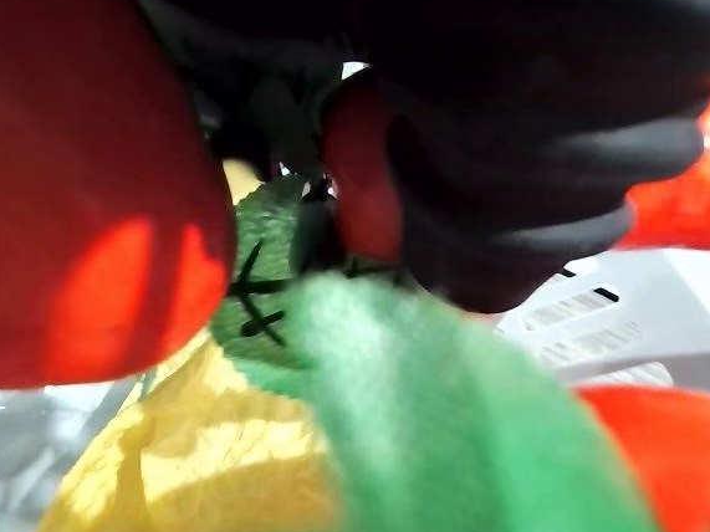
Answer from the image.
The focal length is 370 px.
Out of pixel (x=300, y=517) and pixel (x=382, y=164), which is closer in?
1) pixel (x=300, y=517) 2) pixel (x=382, y=164)
Answer: 2) pixel (x=382, y=164)
Give the depth of pixel (x=455, y=385) relative to the camera.
1) 1.5 cm 2) 9.0 cm 3) 2.7 cm 4) 5.0 cm
Answer: 2) 9.0 cm
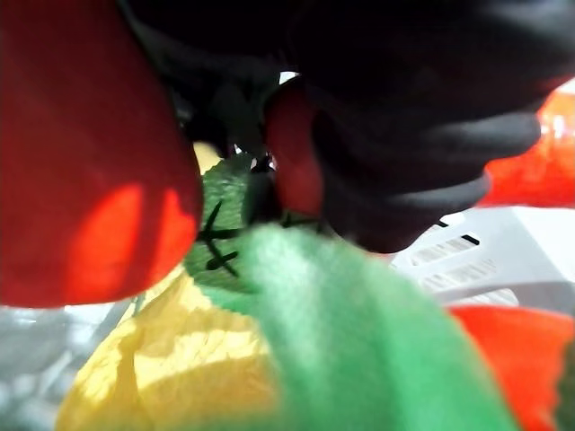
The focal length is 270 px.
Give the depth of pixel (x=104, y=187) relative to the camera.
1) 11.2 cm 2) 23.4 cm 3) 2.6 cm 4) 5.3 cm
Answer: 4) 5.3 cm
